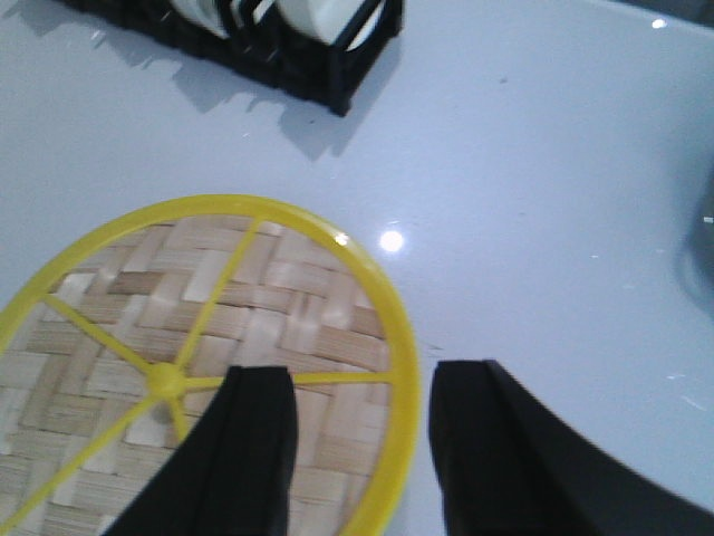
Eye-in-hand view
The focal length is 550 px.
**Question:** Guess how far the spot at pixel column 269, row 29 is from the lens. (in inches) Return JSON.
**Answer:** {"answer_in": 19.8}

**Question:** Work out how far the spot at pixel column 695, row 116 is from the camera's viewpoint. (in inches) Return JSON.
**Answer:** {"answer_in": 19.1}

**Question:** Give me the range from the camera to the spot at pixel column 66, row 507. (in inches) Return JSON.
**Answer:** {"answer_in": 8.9}

